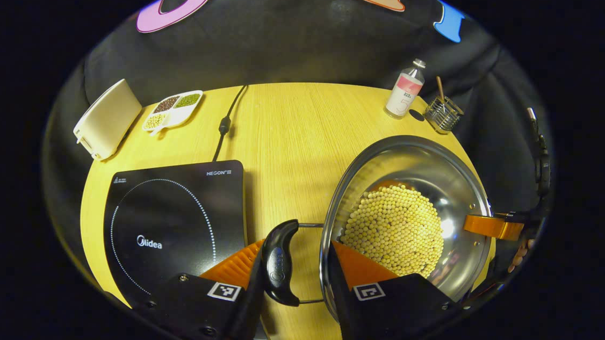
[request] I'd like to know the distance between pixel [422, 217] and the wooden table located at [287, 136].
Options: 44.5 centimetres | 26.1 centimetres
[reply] 26.1 centimetres
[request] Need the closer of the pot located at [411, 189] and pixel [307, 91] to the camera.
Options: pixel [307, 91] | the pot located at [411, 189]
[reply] the pot located at [411, 189]
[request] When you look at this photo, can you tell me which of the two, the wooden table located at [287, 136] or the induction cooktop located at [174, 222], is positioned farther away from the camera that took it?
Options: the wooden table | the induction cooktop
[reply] the wooden table
